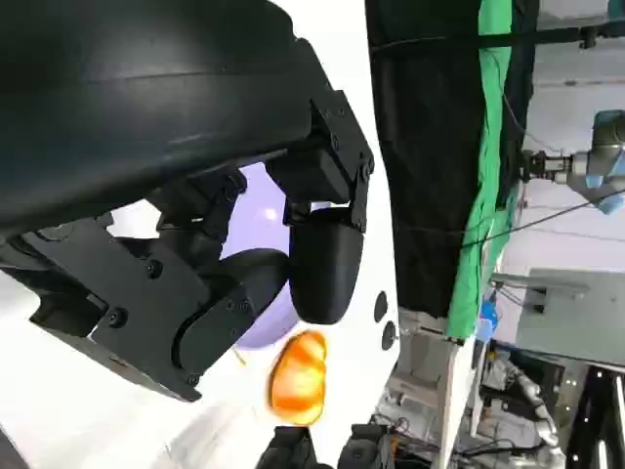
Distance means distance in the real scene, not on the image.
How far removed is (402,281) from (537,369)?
67.79 inches

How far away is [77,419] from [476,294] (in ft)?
3.060

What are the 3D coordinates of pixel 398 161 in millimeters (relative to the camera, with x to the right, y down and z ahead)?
(193, -177, 915)

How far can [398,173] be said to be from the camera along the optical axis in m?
0.928

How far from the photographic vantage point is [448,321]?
40.43 inches

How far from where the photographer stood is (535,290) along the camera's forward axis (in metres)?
1.445

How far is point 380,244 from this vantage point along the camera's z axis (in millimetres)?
638

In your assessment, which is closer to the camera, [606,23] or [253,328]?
[253,328]

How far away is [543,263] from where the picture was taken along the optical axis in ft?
6.083

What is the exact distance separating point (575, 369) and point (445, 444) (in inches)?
191.38

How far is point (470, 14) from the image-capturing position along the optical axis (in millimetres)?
739

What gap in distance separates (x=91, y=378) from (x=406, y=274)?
35.14 inches

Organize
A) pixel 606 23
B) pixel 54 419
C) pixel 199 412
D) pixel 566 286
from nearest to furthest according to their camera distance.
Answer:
1. pixel 54 419
2. pixel 199 412
3. pixel 606 23
4. pixel 566 286

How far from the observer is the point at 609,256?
170.8 centimetres

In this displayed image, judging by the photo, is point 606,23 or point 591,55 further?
point 591,55

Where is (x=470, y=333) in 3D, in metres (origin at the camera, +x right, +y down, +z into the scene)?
(0.409, 0.263, 1.028)

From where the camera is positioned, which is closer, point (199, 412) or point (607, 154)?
point (199, 412)

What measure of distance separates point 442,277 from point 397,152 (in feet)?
1.126

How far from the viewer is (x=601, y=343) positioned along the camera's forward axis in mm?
1163

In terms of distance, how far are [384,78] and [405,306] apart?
0.606 m

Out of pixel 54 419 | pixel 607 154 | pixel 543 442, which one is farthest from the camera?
pixel 543 442

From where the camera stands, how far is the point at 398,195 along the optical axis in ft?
3.133

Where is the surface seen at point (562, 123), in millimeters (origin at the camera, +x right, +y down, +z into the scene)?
(1075, -494, 1666)
